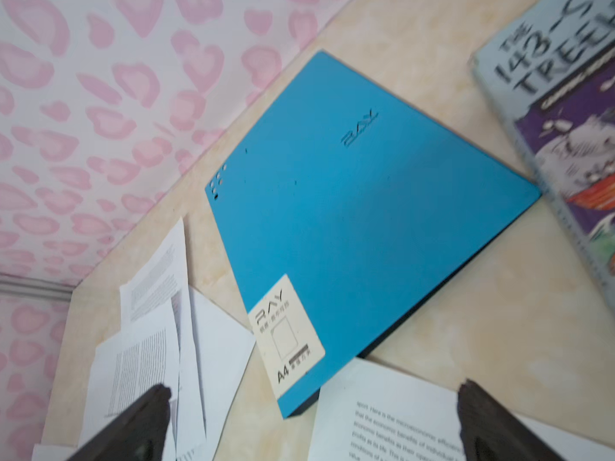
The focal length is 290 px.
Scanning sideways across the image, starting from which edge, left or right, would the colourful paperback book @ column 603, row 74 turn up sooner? right
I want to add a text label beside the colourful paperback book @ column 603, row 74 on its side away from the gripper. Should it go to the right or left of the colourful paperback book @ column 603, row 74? right
